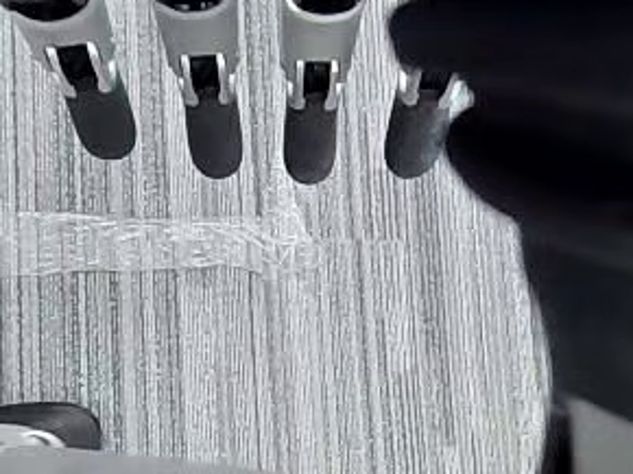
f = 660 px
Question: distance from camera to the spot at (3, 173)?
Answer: About 595 millimeters.

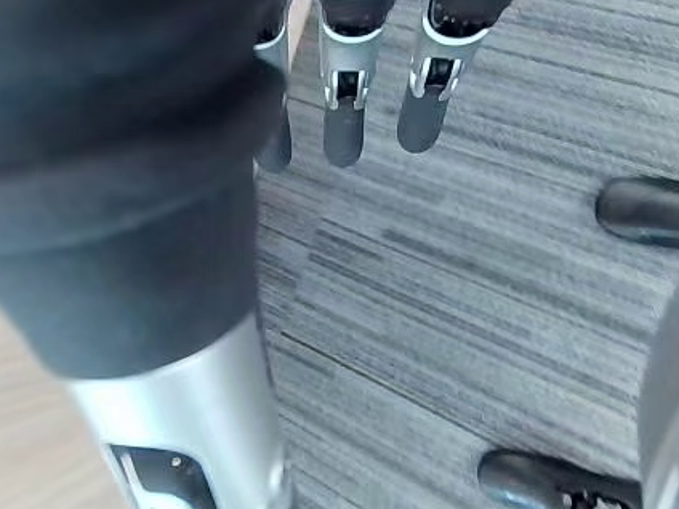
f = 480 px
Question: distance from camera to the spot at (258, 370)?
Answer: About 64 millimeters.

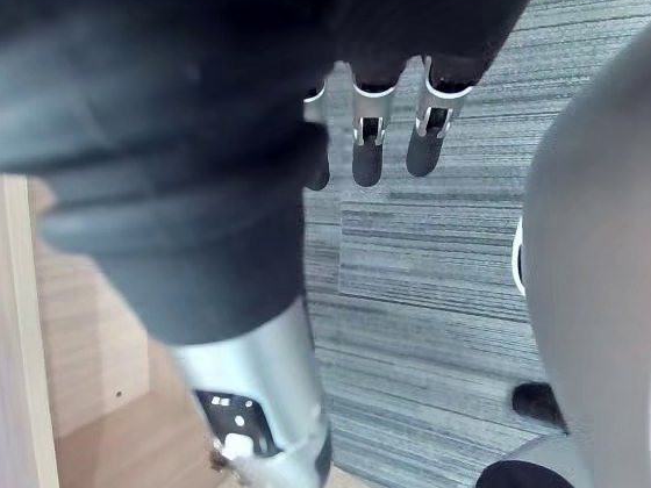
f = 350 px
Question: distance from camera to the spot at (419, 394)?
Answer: About 657 millimeters.

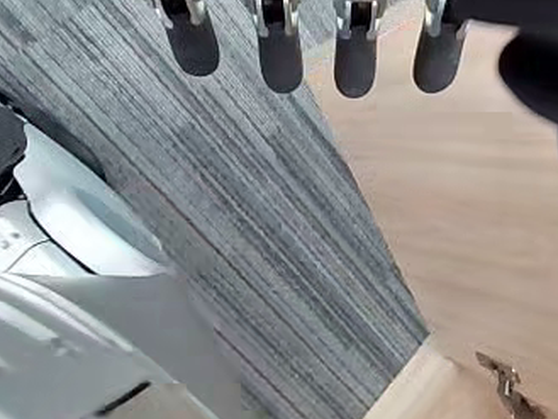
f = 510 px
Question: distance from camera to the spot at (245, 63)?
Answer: About 623 millimeters.

